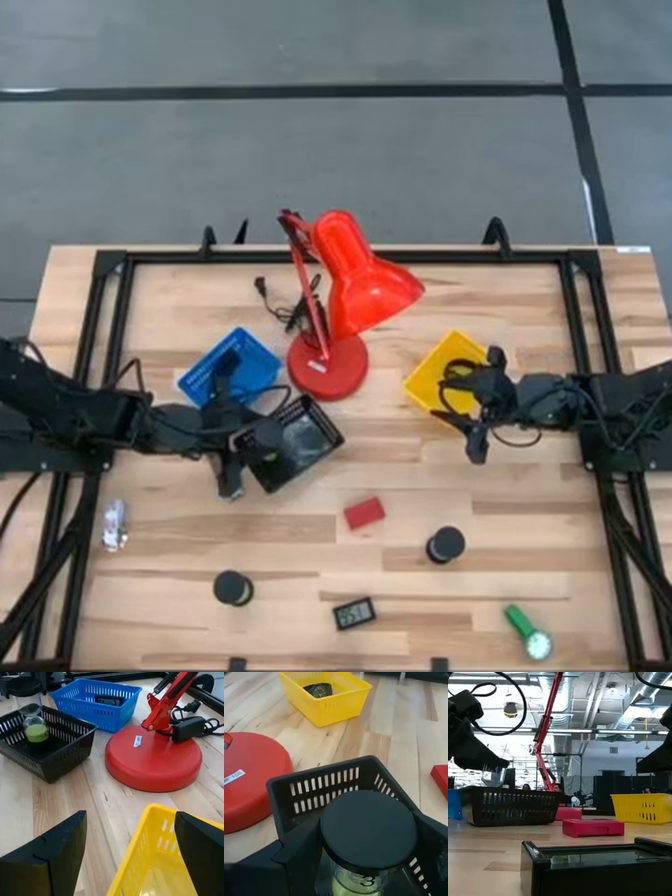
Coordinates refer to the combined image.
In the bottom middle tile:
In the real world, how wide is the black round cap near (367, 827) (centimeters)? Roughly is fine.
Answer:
4
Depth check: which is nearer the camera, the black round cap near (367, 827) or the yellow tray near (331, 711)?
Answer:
black round cap
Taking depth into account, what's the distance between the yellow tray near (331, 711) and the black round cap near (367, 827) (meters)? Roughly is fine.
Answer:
0.28
